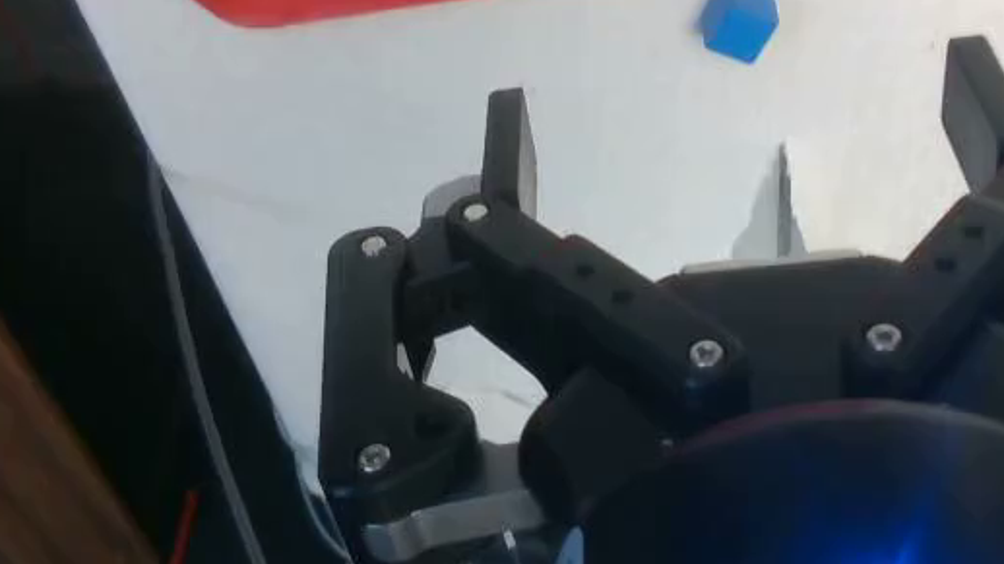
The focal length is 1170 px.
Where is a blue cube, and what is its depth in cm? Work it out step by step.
Position in the image: (741, 12)
Edge pixels: (707, 7), (772, 31)
Size in the image = √((772 - 707)² + (31 - 7)²) = 69 px
True size ≈ 3.7 cm
Depth = focal length × true size / size in the image = 1170 × 3.7 / 69 = 62.7 cm
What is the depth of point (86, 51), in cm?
167.0
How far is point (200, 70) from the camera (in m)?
0.666
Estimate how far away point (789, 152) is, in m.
0.696
